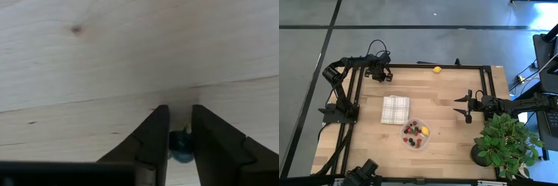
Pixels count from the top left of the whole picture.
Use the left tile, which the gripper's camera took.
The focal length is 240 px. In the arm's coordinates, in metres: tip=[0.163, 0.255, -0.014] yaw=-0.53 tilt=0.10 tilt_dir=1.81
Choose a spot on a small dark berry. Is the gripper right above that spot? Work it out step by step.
Small dark berry: pixel (180, 146)
Going straight down, the gripper lands at: (180, 117)
Gap right in the picture ≈ 0.000 m
Gap up in the picture ≈ -0.008 m
Picture right, in the arm's axes = (cos(yaw), sin(yaw)) = (cos(-0.53), sin(-0.53)) = (0.863, -0.506)
Picture up, in the arm's axes = (-sin(yaw), cos(yaw)) = (0.506, 0.863)
Move = gap right × picture right + gap up × picture up = 0.000 × (0.863, -0.506) + (-0.008) × (0.506, 0.863) = (-0.004, -0.007) m
Goal = tip + move = (0.163, 0.255) + (-0.004, -0.007) = (0.159, 0.248) m
Distance to move = √((-0.004)² + (-0.007)²) = 0.008 m
Lined up (within 0.02 m)? 0.008 < 0.02, so yes
